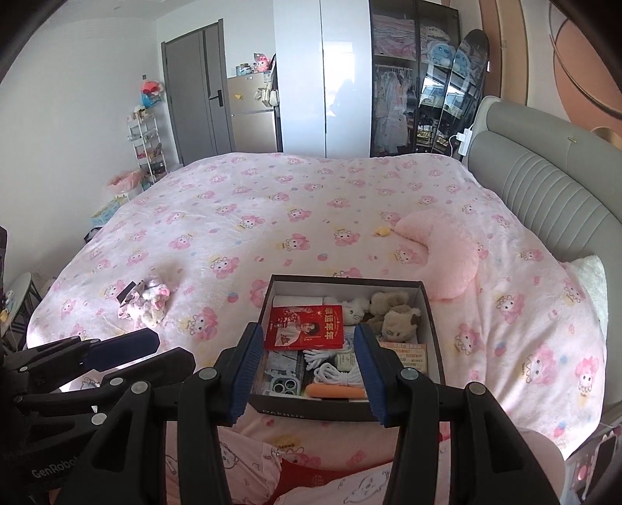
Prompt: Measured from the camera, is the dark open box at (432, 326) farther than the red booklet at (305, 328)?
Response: No

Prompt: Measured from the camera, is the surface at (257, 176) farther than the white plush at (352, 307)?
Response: Yes

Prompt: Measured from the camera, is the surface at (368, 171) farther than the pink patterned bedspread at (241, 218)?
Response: Yes

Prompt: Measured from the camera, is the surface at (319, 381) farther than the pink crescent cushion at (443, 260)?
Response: No

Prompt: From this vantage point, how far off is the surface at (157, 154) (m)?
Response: The surface at (157, 154) sits about 2.097 m away.

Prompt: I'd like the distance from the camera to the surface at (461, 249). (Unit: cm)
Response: Approximately 48.7 cm.

